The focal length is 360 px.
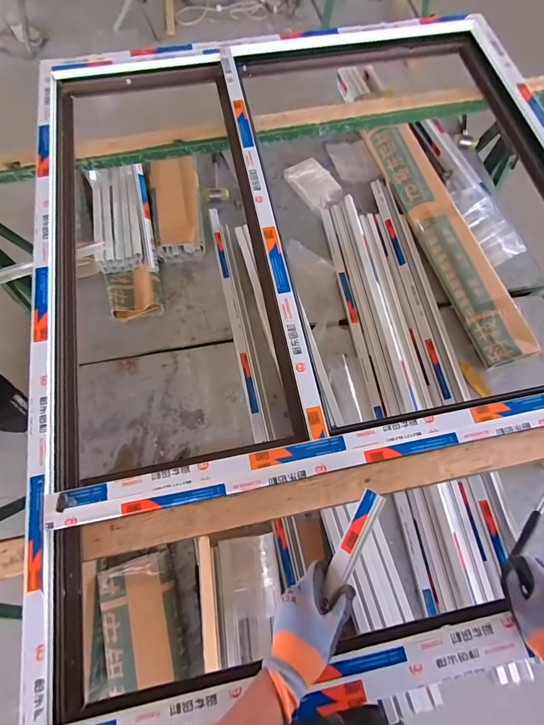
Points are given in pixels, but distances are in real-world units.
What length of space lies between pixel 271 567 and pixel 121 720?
32.3 centimetres

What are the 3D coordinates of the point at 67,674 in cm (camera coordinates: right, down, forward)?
(-29.0, 44.3, 50.6)

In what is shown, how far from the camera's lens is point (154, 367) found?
34.93 inches

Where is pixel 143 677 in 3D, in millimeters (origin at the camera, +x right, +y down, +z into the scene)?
(-222, 544, 616)

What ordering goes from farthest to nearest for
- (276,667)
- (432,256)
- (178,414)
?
(432,256), (178,414), (276,667)

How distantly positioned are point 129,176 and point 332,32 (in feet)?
2.18

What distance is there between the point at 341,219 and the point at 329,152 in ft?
0.97

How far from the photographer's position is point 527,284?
1010 millimetres

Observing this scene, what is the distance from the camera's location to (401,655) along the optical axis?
0.47m

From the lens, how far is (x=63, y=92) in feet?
2.97

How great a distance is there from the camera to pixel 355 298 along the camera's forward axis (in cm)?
93.9

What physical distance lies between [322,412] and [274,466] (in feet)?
0.38

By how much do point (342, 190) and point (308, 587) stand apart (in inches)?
39.47

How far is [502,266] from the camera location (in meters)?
1.02

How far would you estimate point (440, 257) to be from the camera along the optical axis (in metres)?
0.95

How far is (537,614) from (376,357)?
550 millimetres

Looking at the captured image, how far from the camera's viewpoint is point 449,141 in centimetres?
112.5

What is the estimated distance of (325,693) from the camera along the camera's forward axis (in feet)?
1.49

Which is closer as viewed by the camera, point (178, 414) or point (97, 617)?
point (97, 617)

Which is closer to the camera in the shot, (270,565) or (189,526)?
(189,526)

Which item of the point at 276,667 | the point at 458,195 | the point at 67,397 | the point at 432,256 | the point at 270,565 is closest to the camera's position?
the point at 276,667

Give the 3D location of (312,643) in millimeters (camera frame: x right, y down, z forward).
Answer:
(48, 336, 426)

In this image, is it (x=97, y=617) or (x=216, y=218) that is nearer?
(x=97, y=617)
